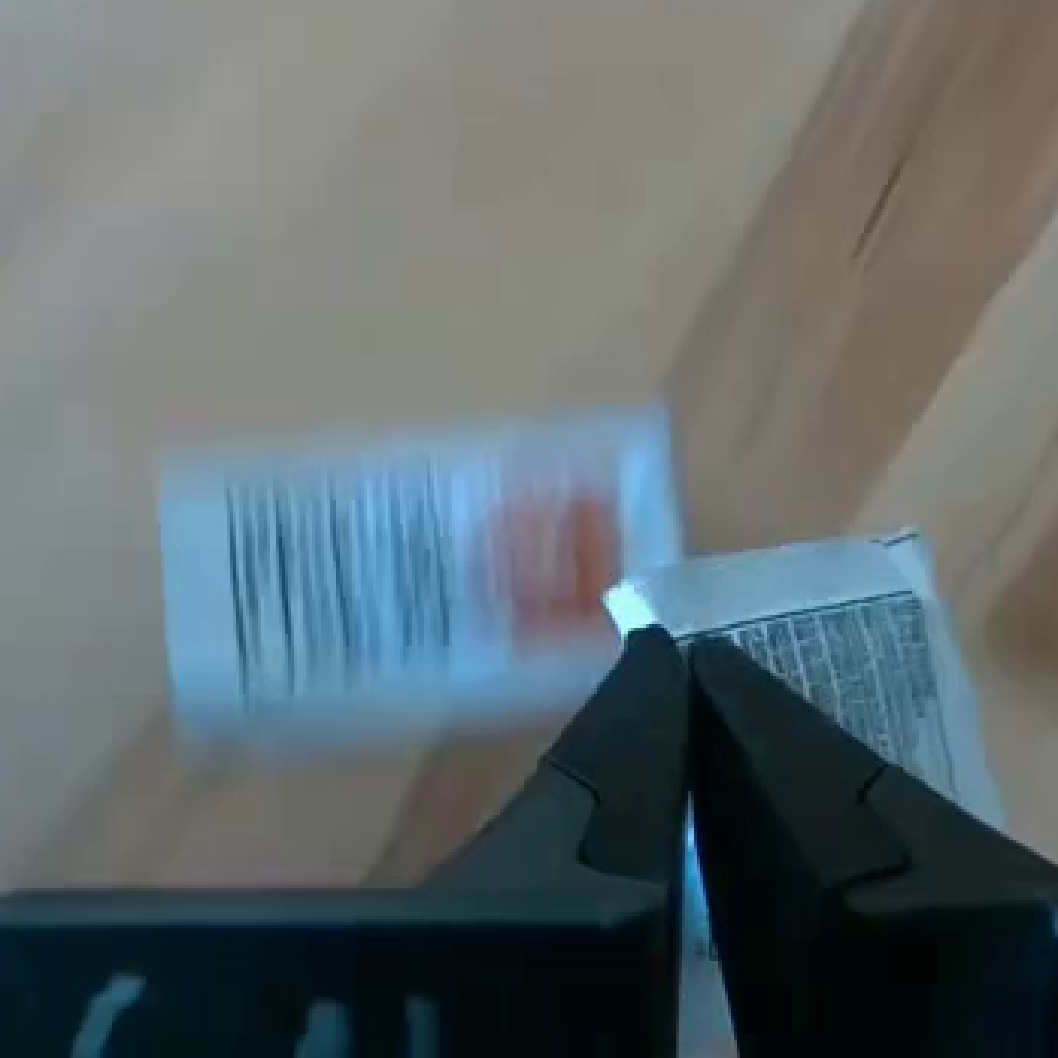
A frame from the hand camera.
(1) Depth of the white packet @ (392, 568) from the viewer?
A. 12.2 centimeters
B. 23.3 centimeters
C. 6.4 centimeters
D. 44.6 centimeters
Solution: A. 12.2 centimeters
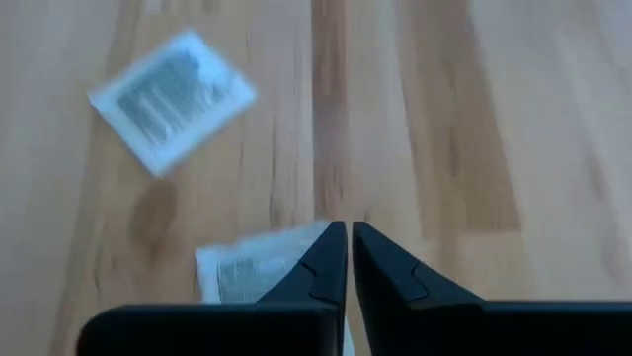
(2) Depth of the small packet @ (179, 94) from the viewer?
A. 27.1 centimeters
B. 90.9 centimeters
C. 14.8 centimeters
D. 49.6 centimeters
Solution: C. 14.8 centimeters
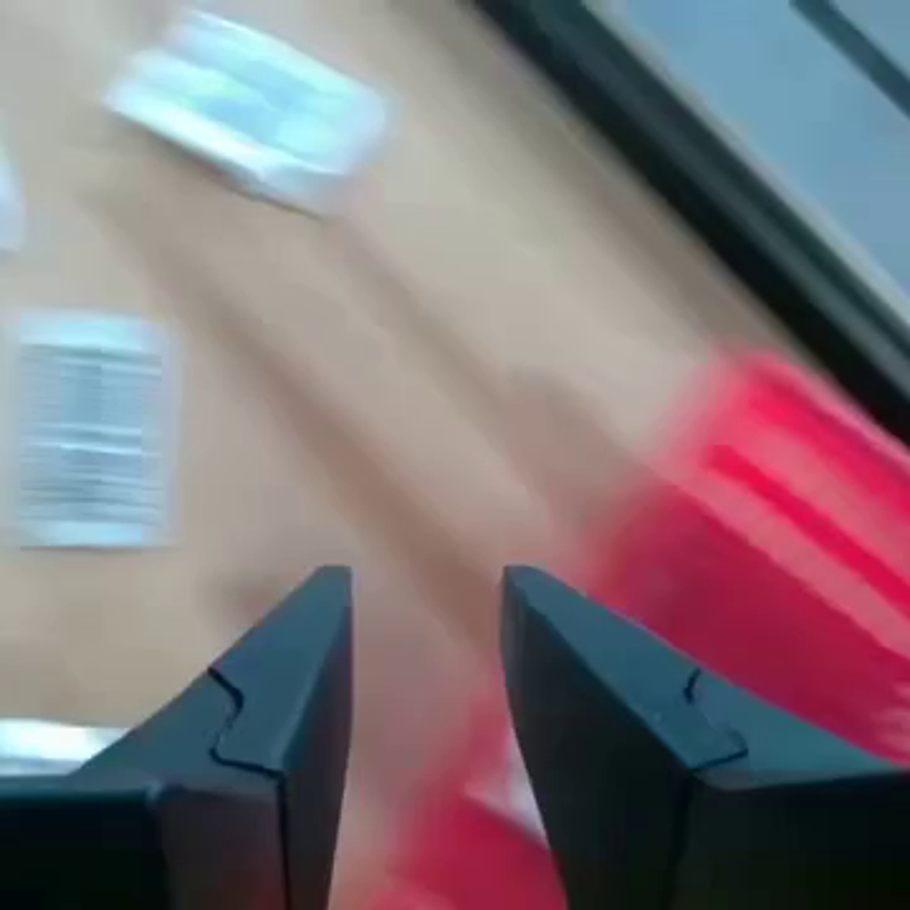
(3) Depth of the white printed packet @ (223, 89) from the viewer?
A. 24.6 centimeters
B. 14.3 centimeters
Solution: A. 24.6 centimeters
